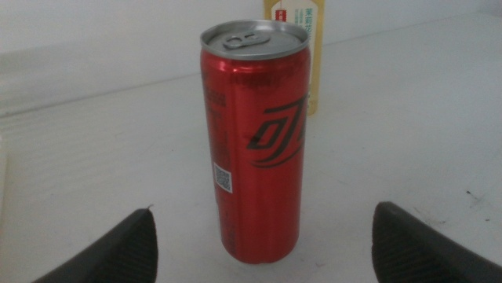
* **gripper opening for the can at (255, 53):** 0.05 m
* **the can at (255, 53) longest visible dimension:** 0.15 m
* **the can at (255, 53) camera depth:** 0.15 m
